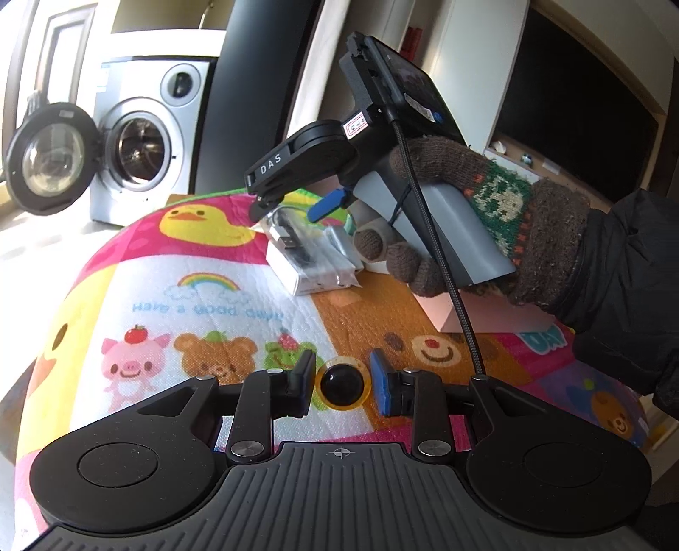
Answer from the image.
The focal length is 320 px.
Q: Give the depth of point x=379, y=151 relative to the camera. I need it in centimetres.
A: Approx. 19.6 centimetres
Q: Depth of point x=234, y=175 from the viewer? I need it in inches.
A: Approx. 48.4 inches
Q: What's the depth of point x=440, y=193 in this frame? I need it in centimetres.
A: Approx. 17.5 centimetres
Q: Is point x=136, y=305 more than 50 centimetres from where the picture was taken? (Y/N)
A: N
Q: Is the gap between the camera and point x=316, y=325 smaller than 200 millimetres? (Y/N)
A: N
